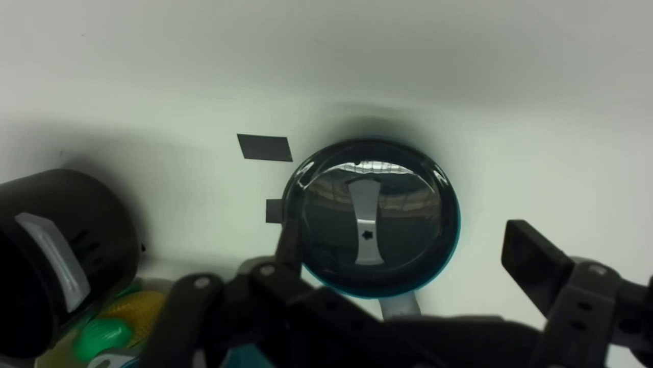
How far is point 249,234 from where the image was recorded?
0.957ft

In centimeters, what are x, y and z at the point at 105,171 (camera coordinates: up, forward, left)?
(1.0, 29.3, 17.4)

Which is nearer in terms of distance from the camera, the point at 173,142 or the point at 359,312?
the point at 359,312

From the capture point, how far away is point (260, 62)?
0.817 ft

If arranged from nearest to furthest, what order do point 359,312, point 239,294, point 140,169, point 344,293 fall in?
point 359,312 < point 239,294 < point 344,293 < point 140,169

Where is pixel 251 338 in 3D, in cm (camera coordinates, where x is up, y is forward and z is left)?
(-4.8, 11.7, 2.4)

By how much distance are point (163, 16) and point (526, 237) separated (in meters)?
0.251

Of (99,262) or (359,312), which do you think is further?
(99,262)

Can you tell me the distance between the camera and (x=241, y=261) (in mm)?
300

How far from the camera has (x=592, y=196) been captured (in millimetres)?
246

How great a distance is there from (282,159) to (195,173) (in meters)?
0.069

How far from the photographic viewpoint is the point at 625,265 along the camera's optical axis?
0.846 ft

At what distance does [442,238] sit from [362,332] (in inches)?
6.68

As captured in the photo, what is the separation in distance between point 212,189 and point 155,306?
110 millimetres

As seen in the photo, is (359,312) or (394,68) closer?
(359,312)

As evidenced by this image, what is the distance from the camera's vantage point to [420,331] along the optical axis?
9.0 centimetres

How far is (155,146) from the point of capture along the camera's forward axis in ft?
0.918

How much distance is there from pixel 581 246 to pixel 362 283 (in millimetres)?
153

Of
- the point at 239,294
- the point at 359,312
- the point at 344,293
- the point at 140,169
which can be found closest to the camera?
the point at 359,312

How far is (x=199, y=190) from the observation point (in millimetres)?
286

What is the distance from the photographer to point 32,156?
0.979ft

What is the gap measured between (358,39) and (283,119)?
72 mm

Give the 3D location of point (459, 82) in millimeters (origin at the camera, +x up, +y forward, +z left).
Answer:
(64, 235, -83)
